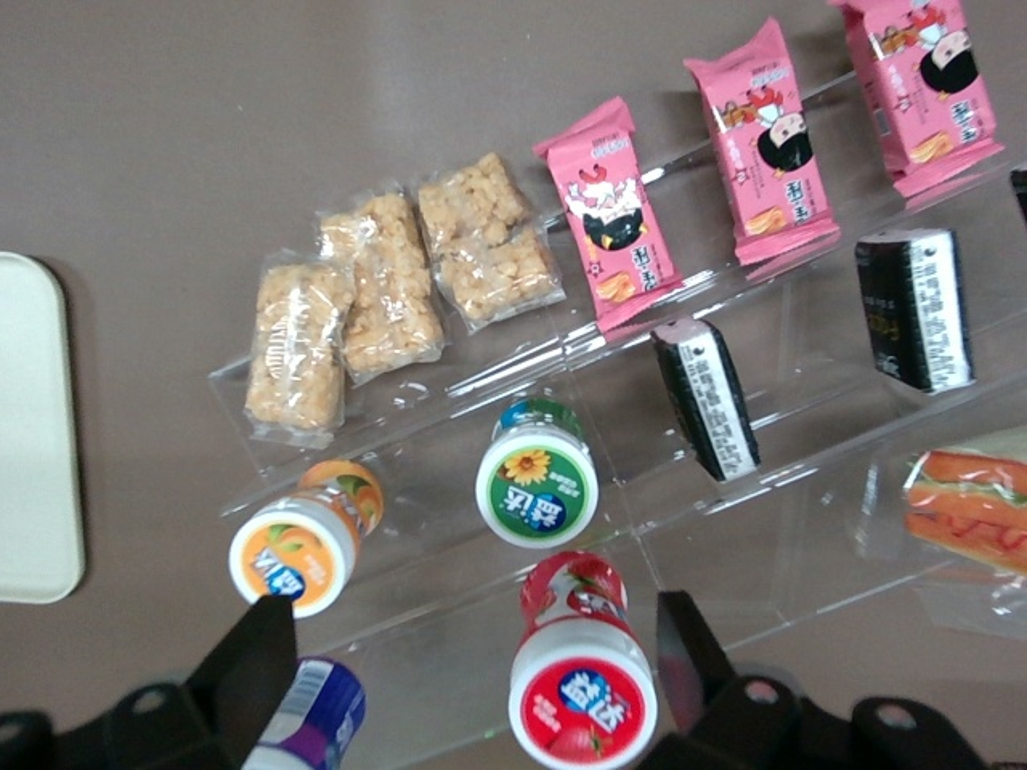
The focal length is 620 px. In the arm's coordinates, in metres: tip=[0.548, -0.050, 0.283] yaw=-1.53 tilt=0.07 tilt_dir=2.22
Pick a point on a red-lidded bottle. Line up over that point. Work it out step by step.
Red-lidded bottle: at (583, 687)
Going straight down, the gripper lands at: (515, 461)
Offset right in the image ~ 0.027 m
Offset up in the image ~ -0.067 m
Image right, in the arm's axes = (cos(yaw), sin(yaw)) = (cos(-1.53), sin(-1.53)) = (0.041, -0.999)
Image up, in the arm's axes = (-sin(yaw), cos(yaw)) = (0.999, 0.041)
Move = offset right * image right + offset up * image up = 0.027 * (0.041, -0.999) + (-0.067) * (0.999, 0.041) = (-0.066, -0.030) m
Goal = tip + move = (0.548, -0.050) + (-0.066, -0.030) = (0.482, -0.080) m
Length of the move = sqrt((-0.066)**2 + (-0.030)**2) = 0.072 m
Lined up before the move (within 0.02 m)? 0.072 >= 0.02, so no
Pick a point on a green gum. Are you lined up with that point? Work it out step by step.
Green gum: at (538, 486)
Going straight down, the gripper lands at: (515, 461)
Offset right in the image ~ 0.010 m
Offset up in the image ~ -0.011 m
Image right, in the arm's axes = (cos(yaw), sin(yaw)) = (cos(-1.53), sin(-1.53)) = (0.041, -0.999)
Image up, in the arm's axes = (-sin(yaw), cos(yaw)) = (0.999, 0.041)
Move = offset right * image right + offset up * image up = 0.010 * (0.041, -0.999) + (-0.011) * (0.999, 0.041) = (-0.011, -0.010) m
Goal = tip + move = (0.548, -0.050) + (-0.011, -0.010) = (0.537, -0.060) m
Length of the move = sqrt((-0.011)**2 + (-0.010)**2) = 0.015 m
Lined up (within 0.02 m)? 0.015 < 0.02, so yes
